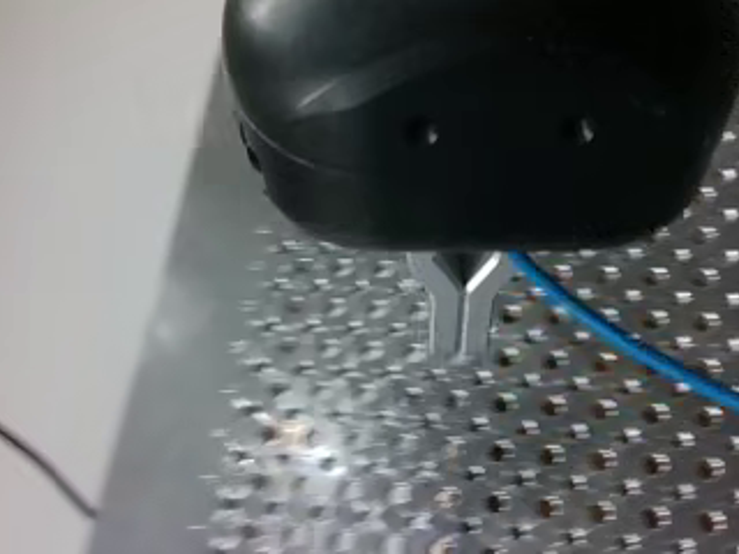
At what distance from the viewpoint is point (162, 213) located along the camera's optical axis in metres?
0.370

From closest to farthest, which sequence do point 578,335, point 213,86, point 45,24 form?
1. point 578,335
2. point 213,86
3. point 45,24

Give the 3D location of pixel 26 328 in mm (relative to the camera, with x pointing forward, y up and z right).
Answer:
(360, -26, -171)

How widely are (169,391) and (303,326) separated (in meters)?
0.068

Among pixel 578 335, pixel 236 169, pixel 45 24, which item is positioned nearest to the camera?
pixel 578 335

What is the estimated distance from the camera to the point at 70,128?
412 mm

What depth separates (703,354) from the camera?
0.278 metres

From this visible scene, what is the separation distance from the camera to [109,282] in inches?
14.21

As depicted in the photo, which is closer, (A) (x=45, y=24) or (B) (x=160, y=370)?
(B) (x=160, y=370)

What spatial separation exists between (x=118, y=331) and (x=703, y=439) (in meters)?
0.266

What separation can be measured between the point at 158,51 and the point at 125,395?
20.6 centimetres

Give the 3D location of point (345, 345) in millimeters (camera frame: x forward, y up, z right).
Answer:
(314, -31, -11)

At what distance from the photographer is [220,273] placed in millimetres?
343

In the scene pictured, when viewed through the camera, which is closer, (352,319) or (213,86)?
(352,319)

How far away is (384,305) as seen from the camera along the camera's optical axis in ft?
1.039

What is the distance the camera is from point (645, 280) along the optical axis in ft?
0.968

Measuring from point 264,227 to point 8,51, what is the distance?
0.233 meters

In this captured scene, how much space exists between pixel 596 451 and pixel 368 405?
0.316 ft

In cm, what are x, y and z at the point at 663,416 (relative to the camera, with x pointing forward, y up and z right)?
(27.3, -5.6, 11.7)

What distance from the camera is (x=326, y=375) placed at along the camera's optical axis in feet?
1.019

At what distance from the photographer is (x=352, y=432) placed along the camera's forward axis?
0.299 metres

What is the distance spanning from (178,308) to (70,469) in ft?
0.283

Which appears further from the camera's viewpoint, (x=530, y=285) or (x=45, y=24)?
(x=45, y=24)
